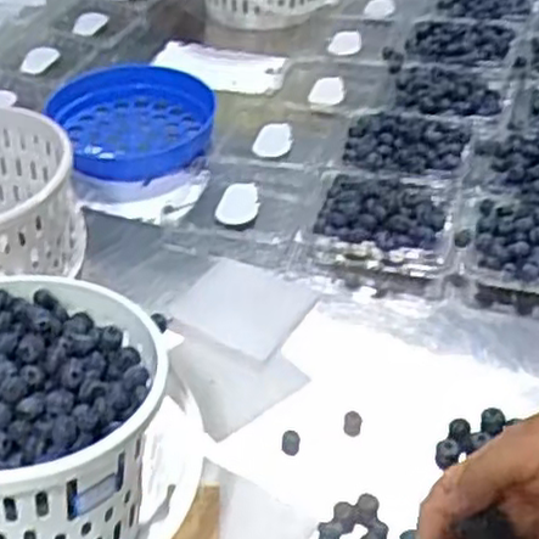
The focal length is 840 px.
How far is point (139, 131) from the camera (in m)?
0.876
